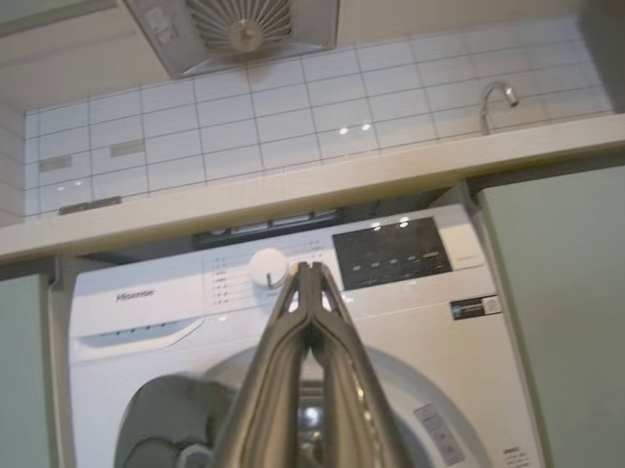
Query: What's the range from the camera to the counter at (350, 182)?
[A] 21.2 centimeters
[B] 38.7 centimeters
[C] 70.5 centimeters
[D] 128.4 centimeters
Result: B
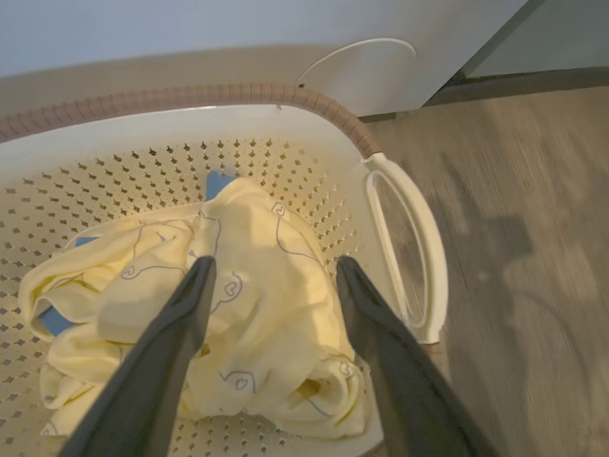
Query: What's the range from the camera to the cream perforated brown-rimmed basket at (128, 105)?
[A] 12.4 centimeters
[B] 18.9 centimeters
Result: B
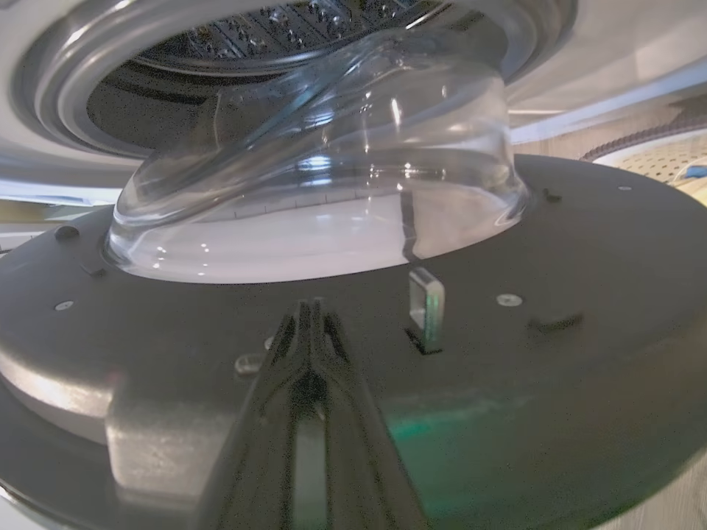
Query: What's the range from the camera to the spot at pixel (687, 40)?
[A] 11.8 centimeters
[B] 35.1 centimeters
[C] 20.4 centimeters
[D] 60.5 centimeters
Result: C
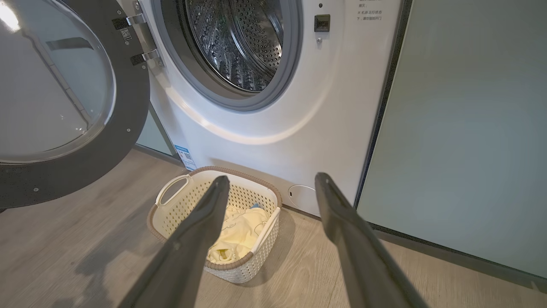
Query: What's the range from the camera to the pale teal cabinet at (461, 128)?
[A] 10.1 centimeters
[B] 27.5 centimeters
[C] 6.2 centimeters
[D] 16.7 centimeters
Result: B
